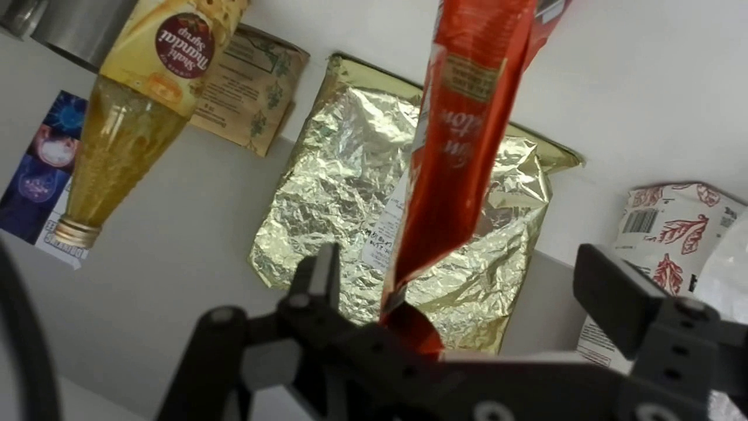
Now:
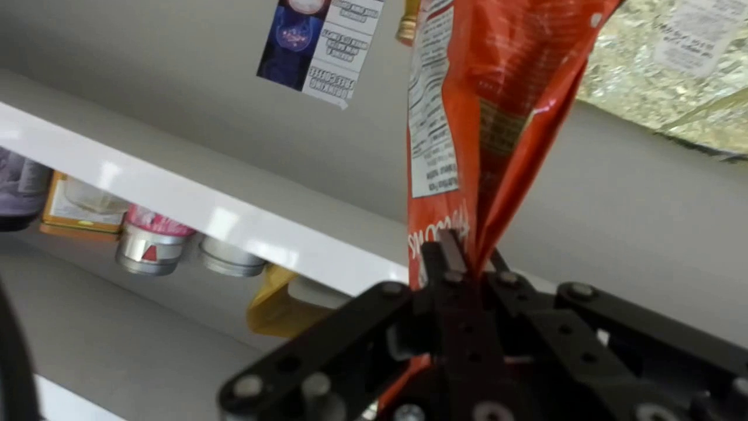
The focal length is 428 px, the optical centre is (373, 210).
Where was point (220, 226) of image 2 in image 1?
out of view
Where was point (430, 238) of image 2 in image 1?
moved
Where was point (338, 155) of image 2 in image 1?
[68, 316]
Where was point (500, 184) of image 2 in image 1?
moved
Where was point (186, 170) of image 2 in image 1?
out of view
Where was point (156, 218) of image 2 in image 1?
out of view
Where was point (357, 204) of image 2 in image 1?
[82, 372]
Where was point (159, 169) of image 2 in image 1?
out of view
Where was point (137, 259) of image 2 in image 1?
out of view
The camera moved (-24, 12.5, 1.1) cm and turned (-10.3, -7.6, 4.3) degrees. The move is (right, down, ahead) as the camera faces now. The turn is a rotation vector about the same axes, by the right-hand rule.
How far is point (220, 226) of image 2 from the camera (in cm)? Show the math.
Match in image 1: out of view, so can't triangulate
Depth ≈ 36.7 cm
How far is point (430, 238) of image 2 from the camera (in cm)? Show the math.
Match in image 1: it moved, so can't triangulate
Depth ≈ 17.0 cm
